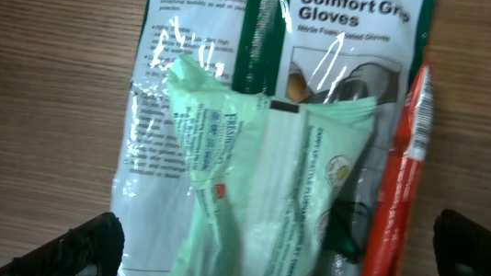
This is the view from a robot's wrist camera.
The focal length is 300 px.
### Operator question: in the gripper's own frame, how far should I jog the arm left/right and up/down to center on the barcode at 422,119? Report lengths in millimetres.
Right: 51 millimetres; up: 28 millimetres

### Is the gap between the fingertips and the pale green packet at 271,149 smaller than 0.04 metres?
Yes

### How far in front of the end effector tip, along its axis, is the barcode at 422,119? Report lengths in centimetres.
About 2.3 centimetres

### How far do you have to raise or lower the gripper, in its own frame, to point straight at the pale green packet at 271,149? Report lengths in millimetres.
Up: 20 millimetres

